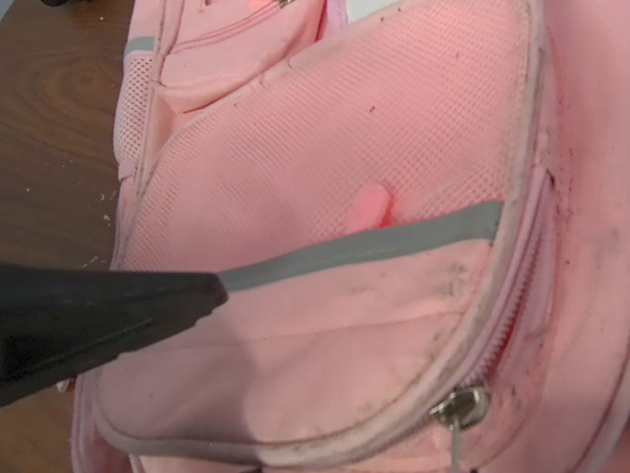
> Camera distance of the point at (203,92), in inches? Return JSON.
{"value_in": 9.1}
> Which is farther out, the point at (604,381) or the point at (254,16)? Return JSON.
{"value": "point at (254,16)"}
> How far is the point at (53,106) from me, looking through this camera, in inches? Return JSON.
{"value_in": 21.2}
